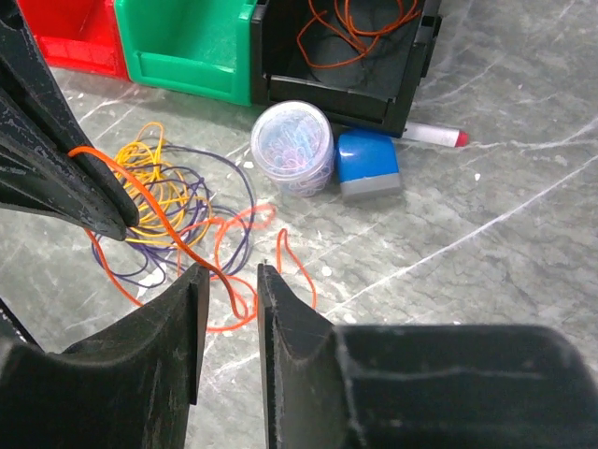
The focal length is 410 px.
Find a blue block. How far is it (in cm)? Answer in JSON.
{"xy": [365, 167], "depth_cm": 29.9}
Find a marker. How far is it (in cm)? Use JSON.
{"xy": [423, 133], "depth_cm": 30.5}
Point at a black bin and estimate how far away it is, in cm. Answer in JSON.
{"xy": [368, 95], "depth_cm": 28.7}
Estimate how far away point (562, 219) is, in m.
0.28
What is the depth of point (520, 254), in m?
0.28
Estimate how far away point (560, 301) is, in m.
0.27
